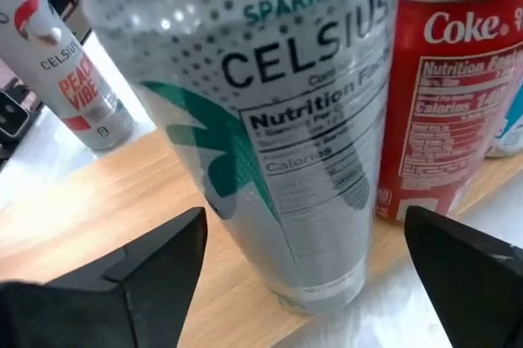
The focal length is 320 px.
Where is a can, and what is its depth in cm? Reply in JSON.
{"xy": [18, 25], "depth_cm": 23.0}
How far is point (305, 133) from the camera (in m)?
0.06
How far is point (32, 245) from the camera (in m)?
0.21
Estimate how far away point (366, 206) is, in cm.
9.1
